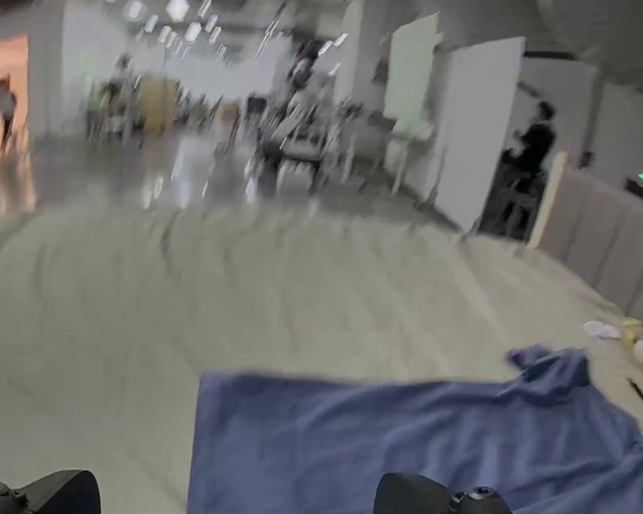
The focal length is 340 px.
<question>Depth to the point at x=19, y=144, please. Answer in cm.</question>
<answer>approximately 457.1 cm</answer>
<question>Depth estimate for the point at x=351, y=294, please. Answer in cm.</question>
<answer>approximately 56.2 cm</answer>
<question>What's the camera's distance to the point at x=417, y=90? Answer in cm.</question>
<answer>approximately 364.5 cm</answer>
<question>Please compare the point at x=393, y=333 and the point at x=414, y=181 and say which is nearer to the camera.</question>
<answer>the point at x=393, y=333</answer>
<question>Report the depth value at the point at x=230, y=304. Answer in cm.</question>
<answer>approximately 46.5 cm</answer>
